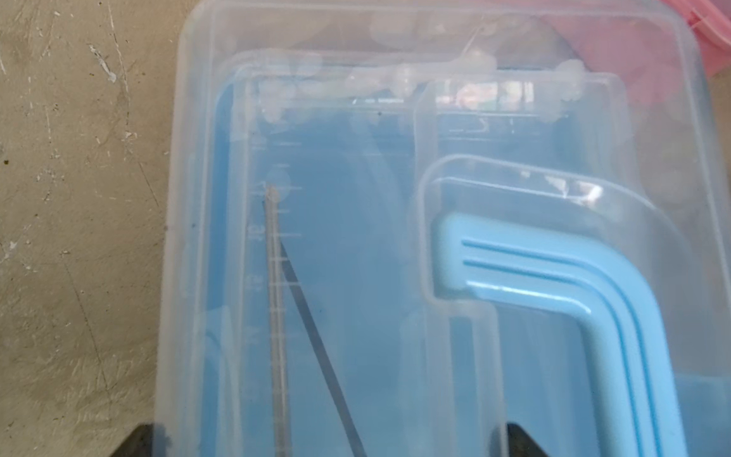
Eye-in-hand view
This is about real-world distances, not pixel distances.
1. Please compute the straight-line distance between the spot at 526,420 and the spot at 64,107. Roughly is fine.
28 cm
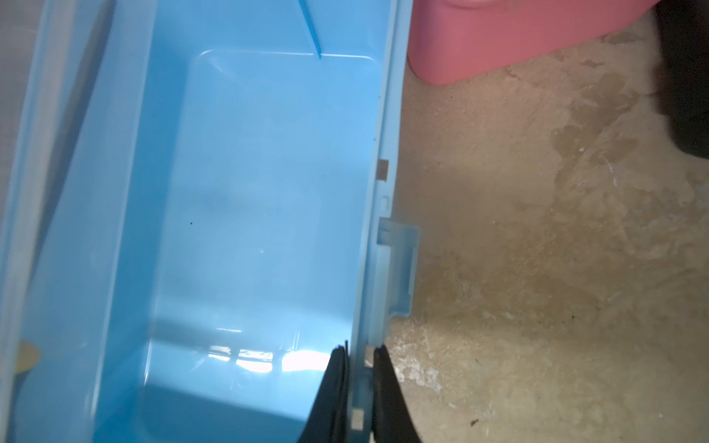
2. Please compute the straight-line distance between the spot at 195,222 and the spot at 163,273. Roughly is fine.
4 cm
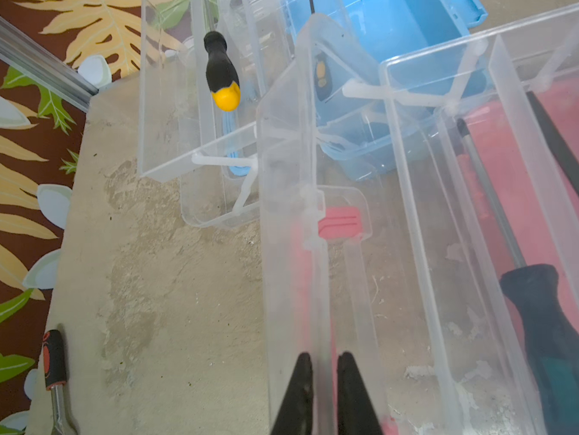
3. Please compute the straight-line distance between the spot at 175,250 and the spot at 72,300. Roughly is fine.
17 cm
